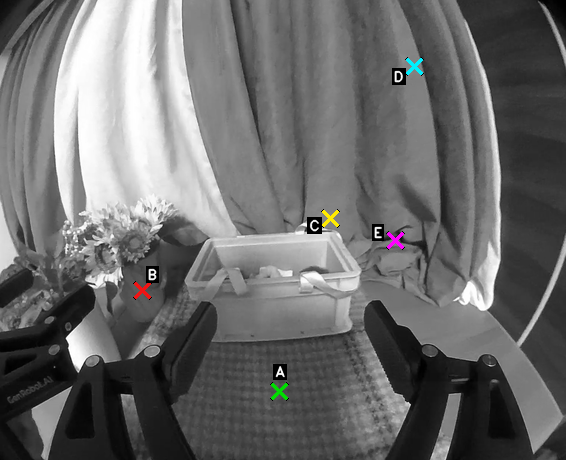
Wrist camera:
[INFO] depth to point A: 294 millimetres.
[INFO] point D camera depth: 320 millimetres.
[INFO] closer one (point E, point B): Point B.
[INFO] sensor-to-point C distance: 522 millimetres.
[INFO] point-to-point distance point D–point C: 399 millimetres.
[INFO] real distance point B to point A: 332 millimetres.
